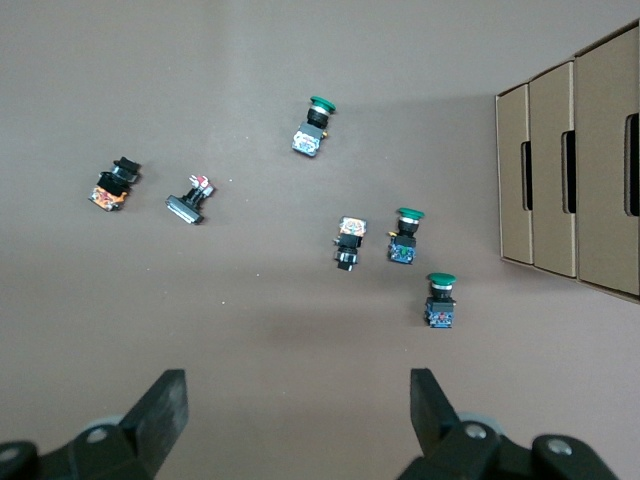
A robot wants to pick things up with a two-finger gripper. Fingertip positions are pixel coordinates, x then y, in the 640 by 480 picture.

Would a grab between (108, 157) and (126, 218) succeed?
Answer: Yes

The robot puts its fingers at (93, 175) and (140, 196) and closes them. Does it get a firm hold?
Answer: Yes

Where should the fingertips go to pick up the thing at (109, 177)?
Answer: [[94, 171], [142, 197]]

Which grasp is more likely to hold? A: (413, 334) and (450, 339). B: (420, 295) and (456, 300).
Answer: B

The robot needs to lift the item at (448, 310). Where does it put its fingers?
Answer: [[411, 295], [464, 302]]

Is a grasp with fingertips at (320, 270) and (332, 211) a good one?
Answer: No

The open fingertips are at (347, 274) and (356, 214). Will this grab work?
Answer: Yes

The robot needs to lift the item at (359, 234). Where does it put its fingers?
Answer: [[330, 240], [366, 247]]

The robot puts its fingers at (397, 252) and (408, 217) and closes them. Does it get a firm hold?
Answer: No

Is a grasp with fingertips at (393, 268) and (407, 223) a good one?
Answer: No

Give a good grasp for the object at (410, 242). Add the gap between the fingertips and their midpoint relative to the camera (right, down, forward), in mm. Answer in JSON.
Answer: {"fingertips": [[385, 231], [420, 238]], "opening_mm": 53, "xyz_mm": [118, -10, 572]}

